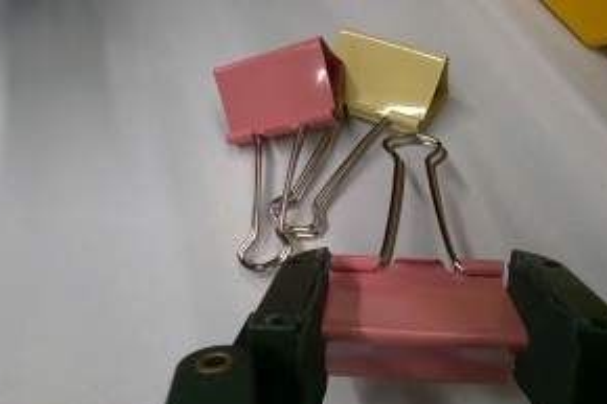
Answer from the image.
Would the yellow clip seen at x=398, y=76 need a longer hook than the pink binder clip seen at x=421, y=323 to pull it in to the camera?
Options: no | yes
yes
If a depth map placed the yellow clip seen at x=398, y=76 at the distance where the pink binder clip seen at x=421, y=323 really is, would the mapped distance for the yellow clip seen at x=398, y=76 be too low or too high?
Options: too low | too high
too low
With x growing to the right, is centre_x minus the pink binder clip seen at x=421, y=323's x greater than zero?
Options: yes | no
no
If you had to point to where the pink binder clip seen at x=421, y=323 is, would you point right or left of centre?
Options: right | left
right
